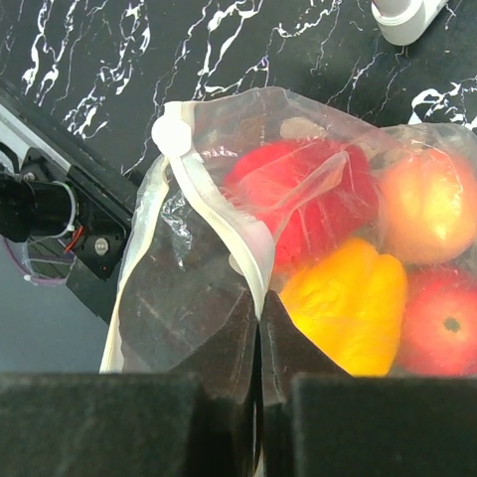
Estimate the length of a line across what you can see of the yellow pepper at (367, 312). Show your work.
Physical size ≈ 6.2 cm
Endpoints: (315, 264), (398, 341)
Apparent size = √((398 - 315)² + (341 - 264)²) = 113 px
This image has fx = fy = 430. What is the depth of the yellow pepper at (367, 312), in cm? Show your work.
Distance from the camera = focal length × physical size / apparent size = 430 × 6.2 / 113 = 23.6 cm
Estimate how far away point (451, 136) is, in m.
0.30
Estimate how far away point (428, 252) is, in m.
0.26
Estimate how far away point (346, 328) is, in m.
0.21
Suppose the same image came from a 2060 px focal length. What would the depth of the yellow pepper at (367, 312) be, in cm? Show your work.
Distance from the camera = focal length × physical size / apparent size = 2060 × 6.2 / 113 = 113.0 cm
